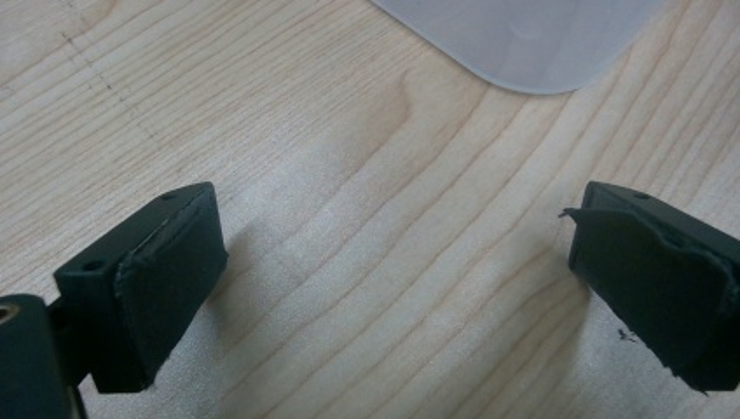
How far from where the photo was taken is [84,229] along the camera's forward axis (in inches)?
4.01

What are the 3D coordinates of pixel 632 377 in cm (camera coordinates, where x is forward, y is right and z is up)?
(8.8, 6.2, -3.9)

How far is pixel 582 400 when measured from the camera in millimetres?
86

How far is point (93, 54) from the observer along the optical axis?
12.5 cm

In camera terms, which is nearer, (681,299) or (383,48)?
(681,299)

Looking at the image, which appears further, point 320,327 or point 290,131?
point 290,131

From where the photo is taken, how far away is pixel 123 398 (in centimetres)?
8.5

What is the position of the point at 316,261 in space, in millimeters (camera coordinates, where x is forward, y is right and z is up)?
(98, -14, -13)

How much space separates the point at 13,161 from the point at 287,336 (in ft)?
0.317

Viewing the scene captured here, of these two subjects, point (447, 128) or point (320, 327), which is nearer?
point (320, 327)

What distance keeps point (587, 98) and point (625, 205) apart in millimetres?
59

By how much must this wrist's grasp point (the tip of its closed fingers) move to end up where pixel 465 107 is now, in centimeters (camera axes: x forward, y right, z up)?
(0.5, 1.9, 3.4)

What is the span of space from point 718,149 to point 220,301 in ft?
0.484

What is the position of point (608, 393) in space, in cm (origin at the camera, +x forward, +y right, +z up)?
(8.7, 5.5, -4.2)

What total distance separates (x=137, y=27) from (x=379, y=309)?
0.413 ft

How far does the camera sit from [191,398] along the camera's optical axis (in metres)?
0.086

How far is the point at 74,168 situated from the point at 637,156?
164mm

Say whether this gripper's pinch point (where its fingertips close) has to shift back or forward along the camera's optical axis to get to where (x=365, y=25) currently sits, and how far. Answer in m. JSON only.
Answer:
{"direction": "forward", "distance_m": 0.018}

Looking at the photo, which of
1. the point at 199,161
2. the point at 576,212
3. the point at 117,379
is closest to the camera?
the point at 117,379

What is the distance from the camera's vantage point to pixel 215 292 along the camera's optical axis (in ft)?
0.313

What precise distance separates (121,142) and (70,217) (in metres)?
0.025

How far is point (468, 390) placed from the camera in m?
0.087

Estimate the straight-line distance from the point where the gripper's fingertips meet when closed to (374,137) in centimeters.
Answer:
2.5

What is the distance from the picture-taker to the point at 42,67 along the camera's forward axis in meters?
0.123

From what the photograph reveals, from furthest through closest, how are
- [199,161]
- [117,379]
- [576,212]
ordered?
[199,161], [576,212], [117,379]

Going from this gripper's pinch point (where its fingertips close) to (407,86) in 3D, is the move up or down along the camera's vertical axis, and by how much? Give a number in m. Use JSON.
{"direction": "up", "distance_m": 0.041}

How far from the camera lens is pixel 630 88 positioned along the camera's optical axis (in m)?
0.120
